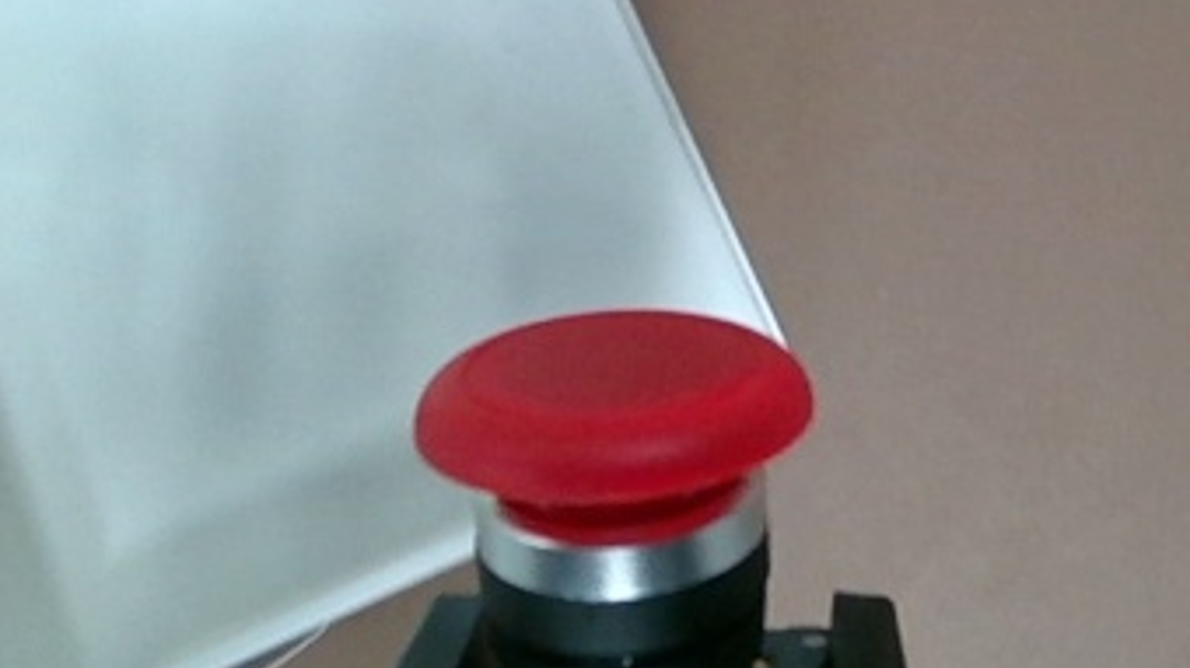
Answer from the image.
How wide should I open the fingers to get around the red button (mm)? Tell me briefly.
That'd be about 37 millimeters.

